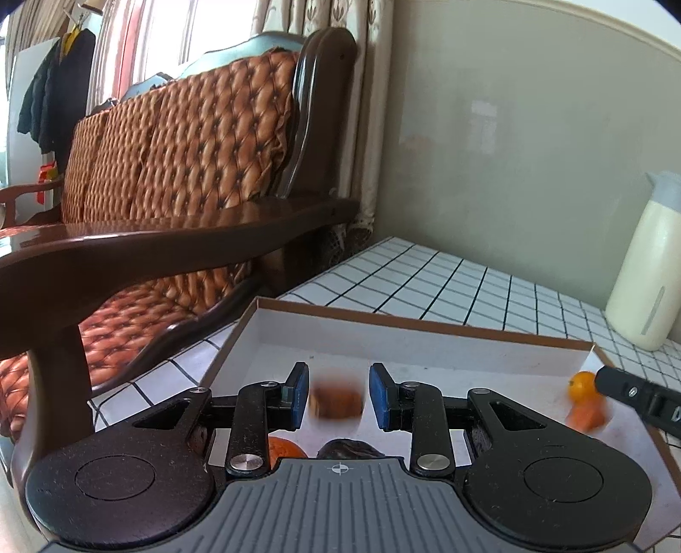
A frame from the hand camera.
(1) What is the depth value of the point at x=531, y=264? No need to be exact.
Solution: ~20 in.
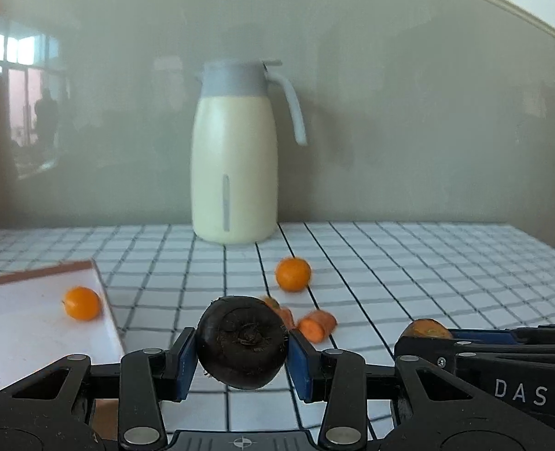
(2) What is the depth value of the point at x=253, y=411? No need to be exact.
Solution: ~8 in.
